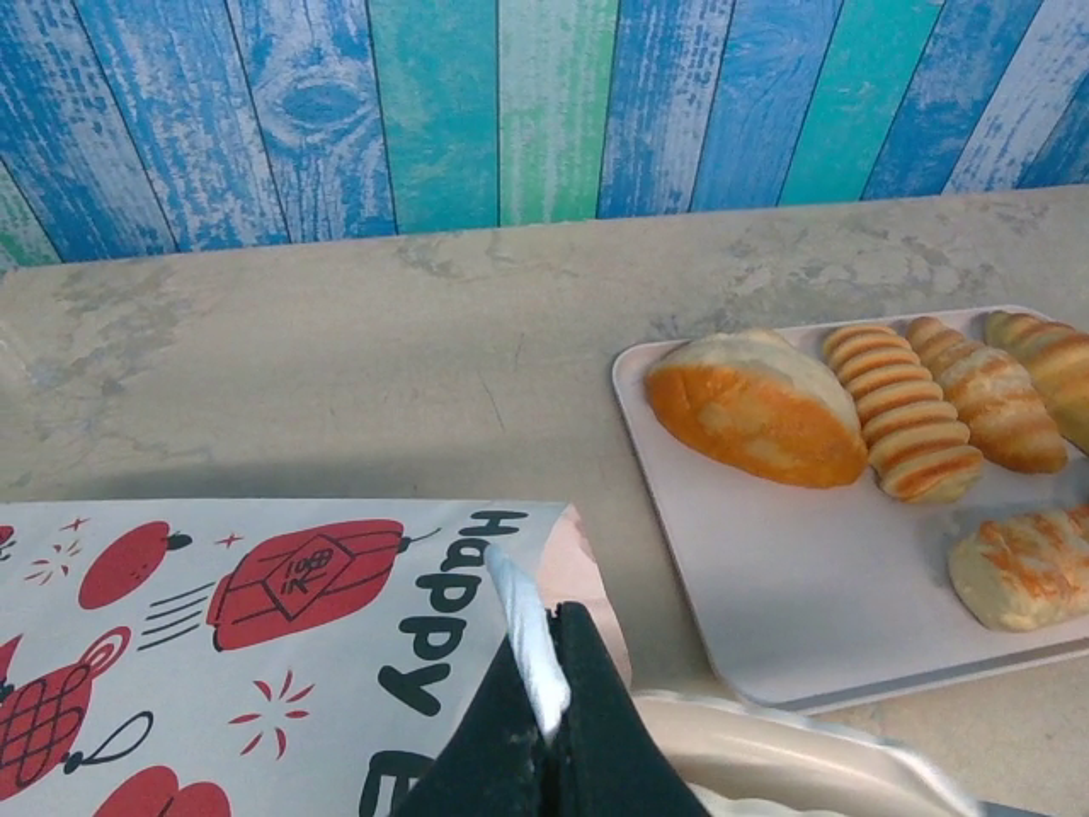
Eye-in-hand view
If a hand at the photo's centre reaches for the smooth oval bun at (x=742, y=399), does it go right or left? Right.
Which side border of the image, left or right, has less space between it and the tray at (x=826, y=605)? Right.
